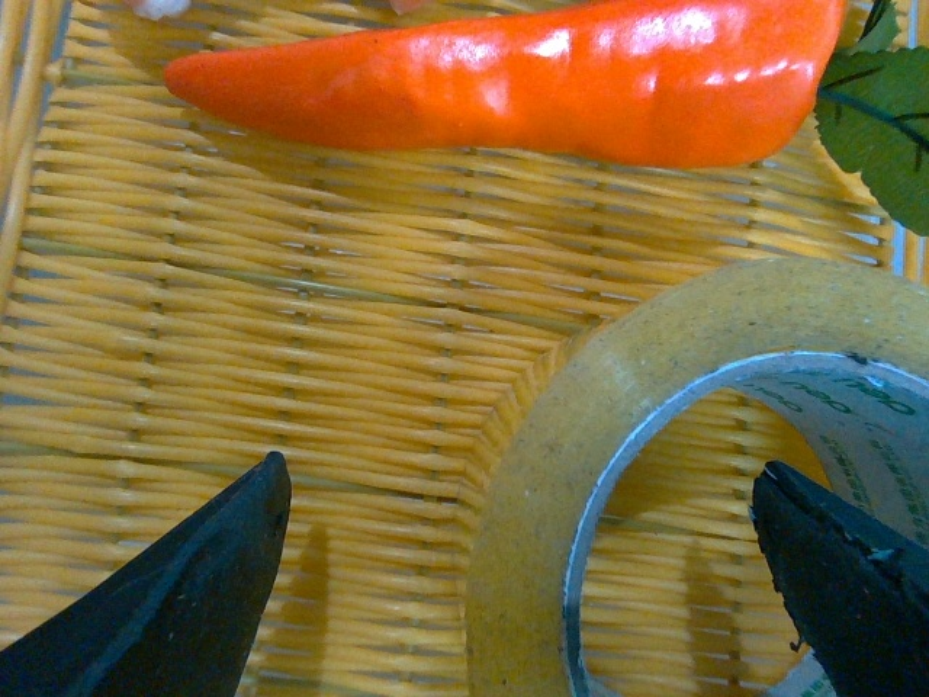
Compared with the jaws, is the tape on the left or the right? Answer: right
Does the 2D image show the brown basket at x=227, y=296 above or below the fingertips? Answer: above
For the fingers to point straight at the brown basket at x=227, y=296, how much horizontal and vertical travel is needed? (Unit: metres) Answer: left 0.064, then up 0.014
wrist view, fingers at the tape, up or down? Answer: up
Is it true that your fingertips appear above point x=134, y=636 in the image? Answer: yes
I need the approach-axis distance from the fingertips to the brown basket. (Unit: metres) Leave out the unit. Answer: 0.046
